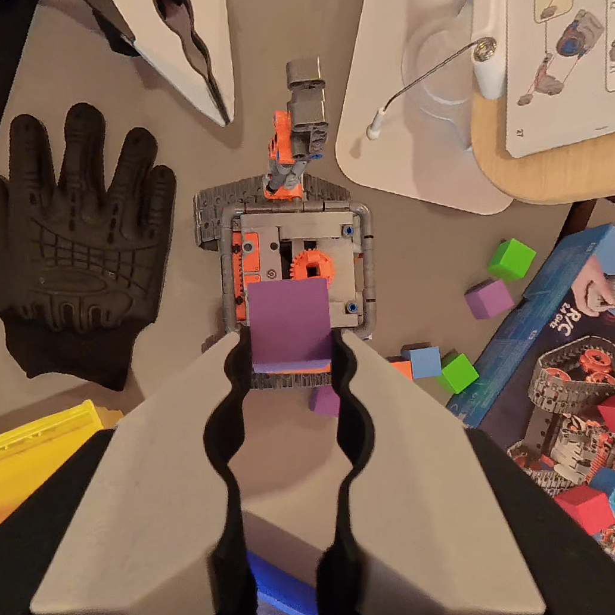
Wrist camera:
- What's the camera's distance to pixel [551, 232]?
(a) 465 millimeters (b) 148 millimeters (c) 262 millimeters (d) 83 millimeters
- a
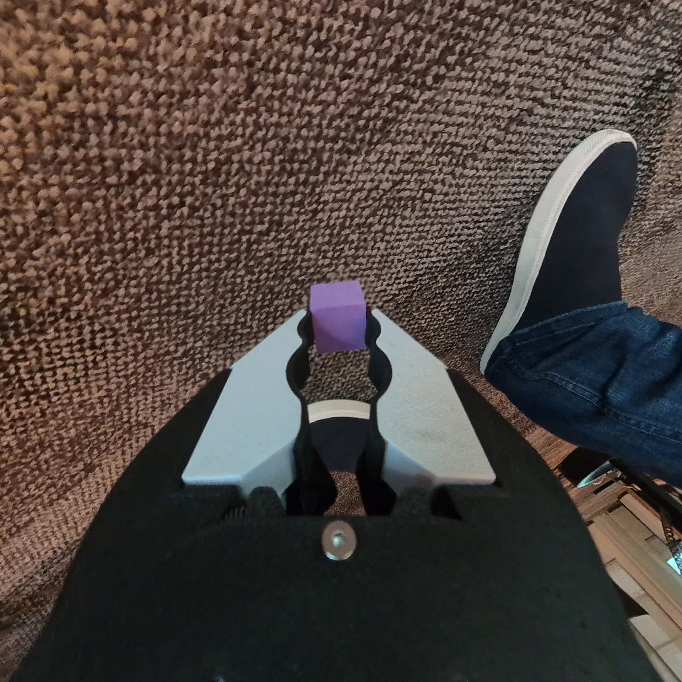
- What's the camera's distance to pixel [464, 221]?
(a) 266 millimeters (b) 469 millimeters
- a
